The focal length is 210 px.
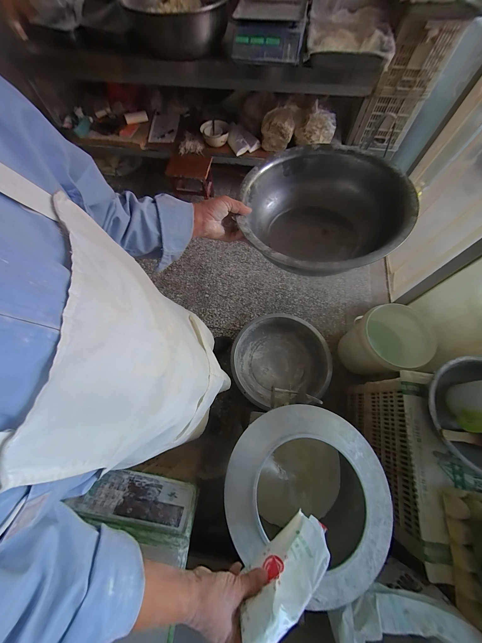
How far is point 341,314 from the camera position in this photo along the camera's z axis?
142.2 centimetres

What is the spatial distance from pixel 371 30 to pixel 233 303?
142.9cm

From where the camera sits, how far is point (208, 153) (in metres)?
1.50

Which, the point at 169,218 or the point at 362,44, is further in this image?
the point at 362,44

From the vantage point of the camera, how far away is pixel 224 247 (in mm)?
1634

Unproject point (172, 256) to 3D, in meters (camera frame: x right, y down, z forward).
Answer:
(-0.133, -0.127, 0.417)

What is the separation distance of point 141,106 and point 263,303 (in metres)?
1.61

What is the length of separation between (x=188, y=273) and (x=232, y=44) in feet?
3.98

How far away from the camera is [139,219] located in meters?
0.36

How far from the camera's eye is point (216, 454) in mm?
1130

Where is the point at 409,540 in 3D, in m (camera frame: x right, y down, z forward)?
(0.470, 0.612, 0.600)

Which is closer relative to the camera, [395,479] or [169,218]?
[169,218]

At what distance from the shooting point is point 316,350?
1.24 meters

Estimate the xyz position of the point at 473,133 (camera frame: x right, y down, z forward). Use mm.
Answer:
(1289, -1042, 1189)

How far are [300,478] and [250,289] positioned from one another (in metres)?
1.12

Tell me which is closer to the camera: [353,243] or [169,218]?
[169,218]

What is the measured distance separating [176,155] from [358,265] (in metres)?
1.77

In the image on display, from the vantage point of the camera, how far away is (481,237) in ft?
2.97

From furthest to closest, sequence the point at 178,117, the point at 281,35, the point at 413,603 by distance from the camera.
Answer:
the point at 178,117, the point at 281,35, the point at 413,603

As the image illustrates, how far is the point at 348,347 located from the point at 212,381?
1096 mm

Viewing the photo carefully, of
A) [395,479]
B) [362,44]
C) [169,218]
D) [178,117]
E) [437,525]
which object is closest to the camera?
[169,218]

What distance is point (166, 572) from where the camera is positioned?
0.30m

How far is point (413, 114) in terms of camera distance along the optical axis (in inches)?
51.17
